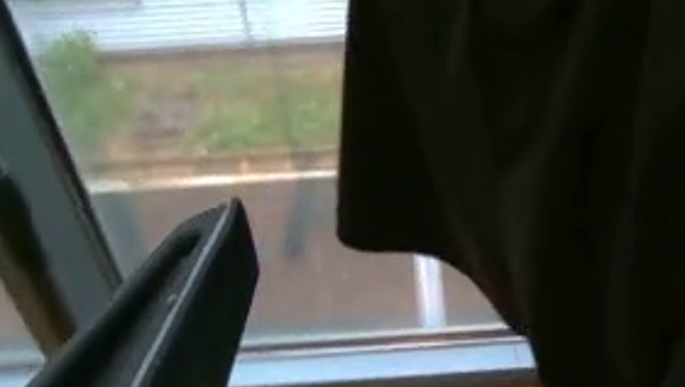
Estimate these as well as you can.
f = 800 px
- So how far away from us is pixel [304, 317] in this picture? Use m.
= 1.50
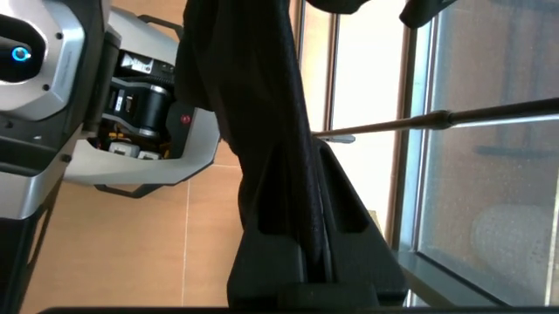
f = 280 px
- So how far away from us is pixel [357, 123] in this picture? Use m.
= 1.30
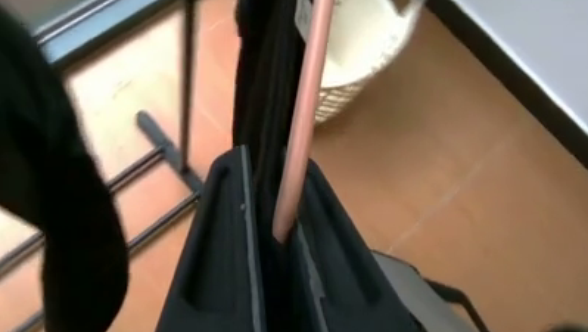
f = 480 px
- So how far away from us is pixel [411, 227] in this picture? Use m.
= 1.42
